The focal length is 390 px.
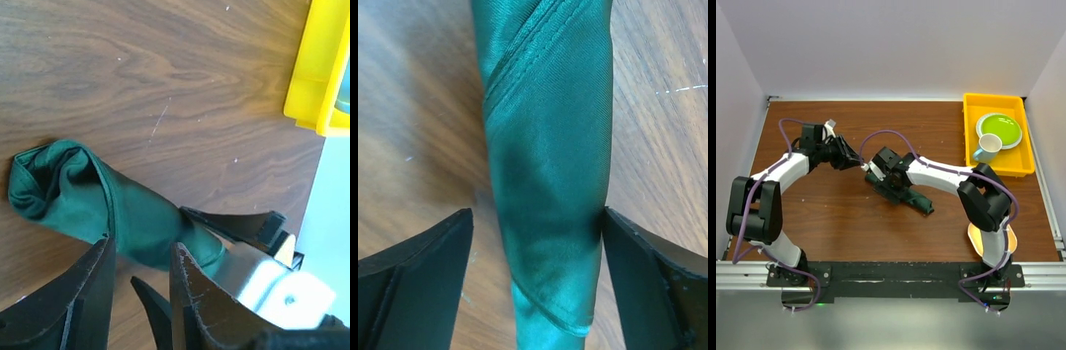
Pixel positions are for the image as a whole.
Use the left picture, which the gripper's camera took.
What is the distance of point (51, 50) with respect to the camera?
0.680 feet

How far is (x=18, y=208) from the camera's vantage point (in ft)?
0.674

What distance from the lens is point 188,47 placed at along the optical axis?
30.5cm

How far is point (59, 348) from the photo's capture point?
2.53 inches

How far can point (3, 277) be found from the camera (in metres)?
0.224

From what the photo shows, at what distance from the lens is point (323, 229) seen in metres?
0.822

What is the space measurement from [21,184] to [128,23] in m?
0.122

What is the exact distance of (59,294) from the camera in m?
0.089

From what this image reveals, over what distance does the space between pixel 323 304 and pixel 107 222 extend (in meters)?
0.143

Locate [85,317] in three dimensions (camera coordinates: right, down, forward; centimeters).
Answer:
(-2.0, 3.2, 8.5)

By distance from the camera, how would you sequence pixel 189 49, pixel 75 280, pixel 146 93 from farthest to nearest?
1. pixel 189 49
2. pixel 146 93
3. pixel 75 280

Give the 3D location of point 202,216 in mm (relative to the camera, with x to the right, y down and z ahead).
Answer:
(21, 33, 300)

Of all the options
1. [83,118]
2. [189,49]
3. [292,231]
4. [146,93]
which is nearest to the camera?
[83,118]

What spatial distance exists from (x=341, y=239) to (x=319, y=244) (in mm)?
48

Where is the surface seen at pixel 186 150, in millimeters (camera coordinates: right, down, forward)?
(10, -22, 348)

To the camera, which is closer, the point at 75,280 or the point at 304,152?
the point at 75,280

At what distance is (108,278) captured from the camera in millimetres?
125

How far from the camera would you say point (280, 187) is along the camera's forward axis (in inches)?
23.56

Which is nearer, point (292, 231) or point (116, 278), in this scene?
point (116, 278)

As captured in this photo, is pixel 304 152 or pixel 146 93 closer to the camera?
pixel 146 93

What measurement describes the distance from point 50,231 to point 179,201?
0.483 feet

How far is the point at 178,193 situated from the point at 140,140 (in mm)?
86

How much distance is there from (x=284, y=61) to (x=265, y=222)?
0.971ft
